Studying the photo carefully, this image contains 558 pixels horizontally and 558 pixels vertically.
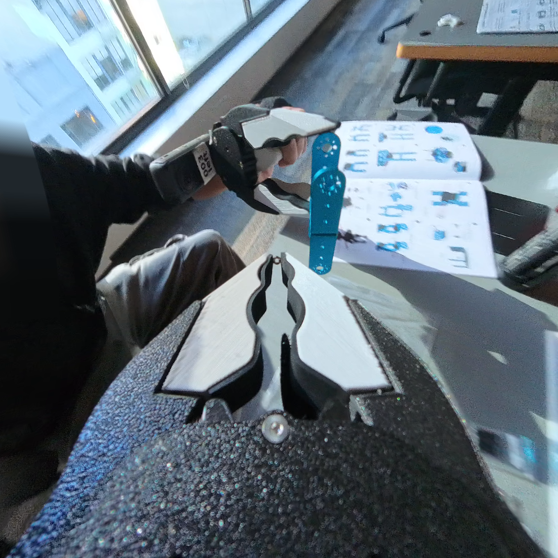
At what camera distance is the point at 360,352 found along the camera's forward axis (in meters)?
0.07

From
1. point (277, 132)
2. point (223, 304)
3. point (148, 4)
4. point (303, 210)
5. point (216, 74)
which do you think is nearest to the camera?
point (223, 304)

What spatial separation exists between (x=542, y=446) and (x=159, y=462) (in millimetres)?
424

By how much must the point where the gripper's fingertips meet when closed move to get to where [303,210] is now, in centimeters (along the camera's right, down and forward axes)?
(2.7, -5.7, 9.6)

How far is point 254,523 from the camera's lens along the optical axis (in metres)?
0.04

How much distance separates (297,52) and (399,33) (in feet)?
3.32

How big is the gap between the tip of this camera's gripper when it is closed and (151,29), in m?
2.22

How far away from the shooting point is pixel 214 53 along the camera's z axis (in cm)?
189.1

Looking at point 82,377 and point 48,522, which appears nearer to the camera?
point 48,522

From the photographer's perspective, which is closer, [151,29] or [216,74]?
[151,29]

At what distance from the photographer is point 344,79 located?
82.55 inches

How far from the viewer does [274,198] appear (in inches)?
10.42

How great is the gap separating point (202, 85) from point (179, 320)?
233.7cm

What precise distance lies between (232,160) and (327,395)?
27.1 cm

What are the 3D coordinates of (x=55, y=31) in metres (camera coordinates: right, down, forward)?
(-1.112, -1.232, 1.167)

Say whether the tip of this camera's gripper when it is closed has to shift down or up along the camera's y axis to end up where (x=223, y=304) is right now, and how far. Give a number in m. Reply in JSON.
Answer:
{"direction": "down", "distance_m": 0.025}

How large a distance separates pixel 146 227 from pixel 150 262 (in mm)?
1253

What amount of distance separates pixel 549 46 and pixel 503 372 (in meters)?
0.87

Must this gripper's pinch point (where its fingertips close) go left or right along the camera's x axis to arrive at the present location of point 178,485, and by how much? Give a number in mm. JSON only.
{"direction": "left", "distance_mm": 18}

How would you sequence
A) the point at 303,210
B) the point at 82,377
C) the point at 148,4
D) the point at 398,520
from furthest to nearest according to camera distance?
the point at 148,4, the point at 82,377, the point at 303,210, the point at 398,520

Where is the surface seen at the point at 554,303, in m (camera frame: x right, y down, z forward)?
(0.393, 0.035, 0.333)

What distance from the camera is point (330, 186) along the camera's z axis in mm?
176

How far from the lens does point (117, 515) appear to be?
0.132 ft

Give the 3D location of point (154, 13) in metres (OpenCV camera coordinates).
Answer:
(-0.783, -1.672, 1.475)

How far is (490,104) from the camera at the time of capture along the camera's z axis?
1.54 metres

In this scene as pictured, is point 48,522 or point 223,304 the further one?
point 223,304

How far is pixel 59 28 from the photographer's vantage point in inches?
46.11
